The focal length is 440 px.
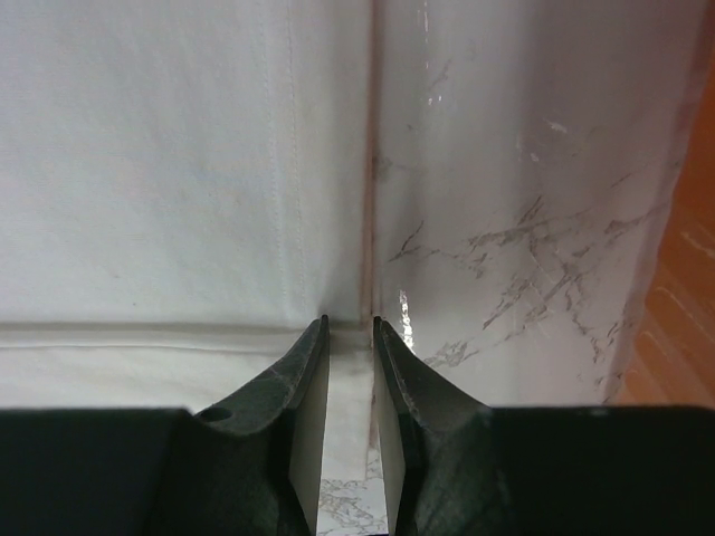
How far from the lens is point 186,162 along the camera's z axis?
0.118 metres

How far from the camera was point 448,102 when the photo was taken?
11.0 centimetres

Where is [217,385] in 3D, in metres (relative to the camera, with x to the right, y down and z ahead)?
(-0.053, 0.045, 0.168)

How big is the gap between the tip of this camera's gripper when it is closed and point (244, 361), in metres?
0.043

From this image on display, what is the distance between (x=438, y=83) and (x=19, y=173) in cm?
11.4

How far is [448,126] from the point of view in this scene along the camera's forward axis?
0.114m

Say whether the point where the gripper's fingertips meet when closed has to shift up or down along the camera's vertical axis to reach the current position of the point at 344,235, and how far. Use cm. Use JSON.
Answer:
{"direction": "up", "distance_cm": 3.1}

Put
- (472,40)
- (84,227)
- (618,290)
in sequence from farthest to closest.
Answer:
(618,290)
(84,227)
(472,40)

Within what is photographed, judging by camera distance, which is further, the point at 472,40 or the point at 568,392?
the point at 568,392

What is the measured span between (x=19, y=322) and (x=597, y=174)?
0.193 m

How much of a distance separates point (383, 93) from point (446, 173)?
1.13 inches

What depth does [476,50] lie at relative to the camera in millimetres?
103

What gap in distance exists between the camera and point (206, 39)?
0.328ft

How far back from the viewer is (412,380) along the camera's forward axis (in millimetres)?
93

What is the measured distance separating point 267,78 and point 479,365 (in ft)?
0.423

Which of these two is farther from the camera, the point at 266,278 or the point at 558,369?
the point at 558,369

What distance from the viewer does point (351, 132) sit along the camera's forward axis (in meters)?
0.114

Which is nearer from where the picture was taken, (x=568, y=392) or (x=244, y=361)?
(x=244, y=361)

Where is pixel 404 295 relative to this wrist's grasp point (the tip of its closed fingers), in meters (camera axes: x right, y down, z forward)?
(0.019, -0.012, 0.000)

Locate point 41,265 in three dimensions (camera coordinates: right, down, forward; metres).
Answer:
(-0.099, -0.001, 0.136)

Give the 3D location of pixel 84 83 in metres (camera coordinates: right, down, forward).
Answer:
(-0.066, -0.045, 0.105)

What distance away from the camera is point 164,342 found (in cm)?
15.7

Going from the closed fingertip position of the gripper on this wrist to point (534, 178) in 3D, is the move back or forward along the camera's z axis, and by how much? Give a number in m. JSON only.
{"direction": "back", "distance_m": 0.025}

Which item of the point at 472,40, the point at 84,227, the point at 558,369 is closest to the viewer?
the point at 472,40

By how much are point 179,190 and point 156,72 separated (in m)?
0.031

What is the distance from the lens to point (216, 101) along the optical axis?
4.26 inches
